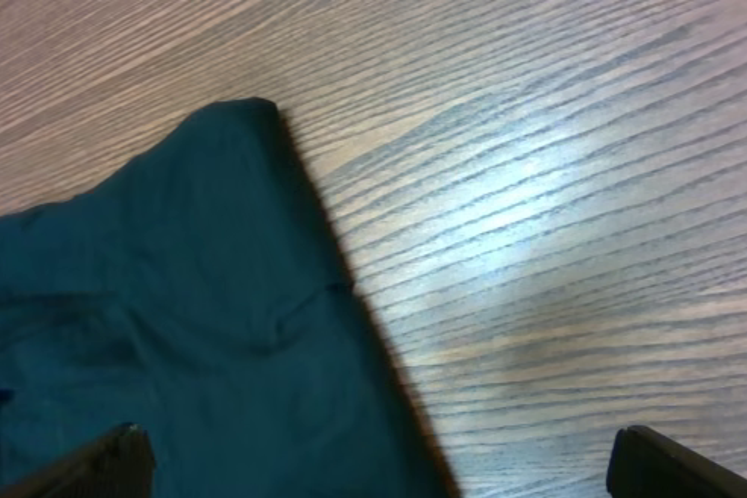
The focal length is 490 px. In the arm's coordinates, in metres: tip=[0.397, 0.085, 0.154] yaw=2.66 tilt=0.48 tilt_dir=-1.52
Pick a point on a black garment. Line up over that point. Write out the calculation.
Black garment: pixel (144, 303)
Going straight down, the gripper lands at: (463, 334)
Offset right in the image: about -0.190 m
Offset up in the image: about 0.011 m
Image right, in the arm's axes = (cos(yaw), sin(yaw)) = (cos(2.66), sin(2.66)) = (-0.886, 0.463)
Image up, in the arm's axes = (-sin(yaw), cos(yaw)) = (-0.463, -0.886)
Move = offset right * image right + offset up * image up = -0.190 * (-0.886, 0.463) + 0.011 * (-0.463, -0.886) = (0.163, -0.098) m
Goal = tip + move = (0.397, 0.085) + (0.163, -0.098) = (0.560, -0.013) m
Distance to move = sqrt(0.163^2 + (-0.098)^2) = 0.190 m
Lined up already (within 0.02 m)? 0.190 >= 0.02, so no
